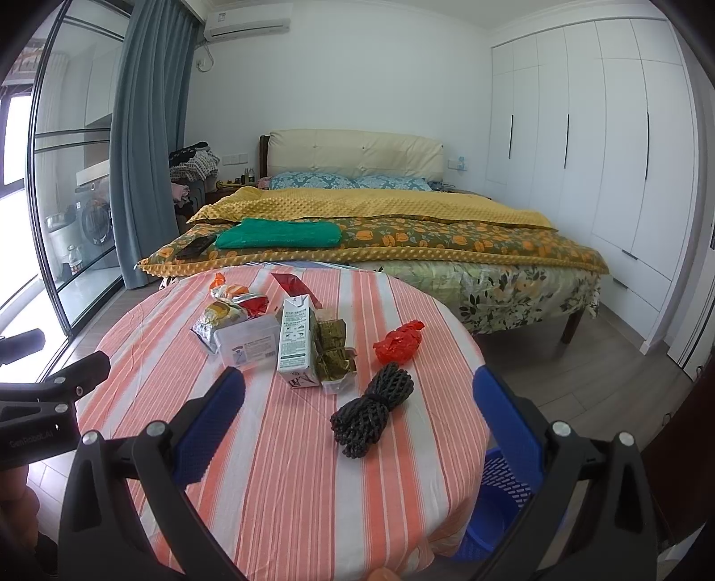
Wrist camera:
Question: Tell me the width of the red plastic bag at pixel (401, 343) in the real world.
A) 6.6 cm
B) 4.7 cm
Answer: B

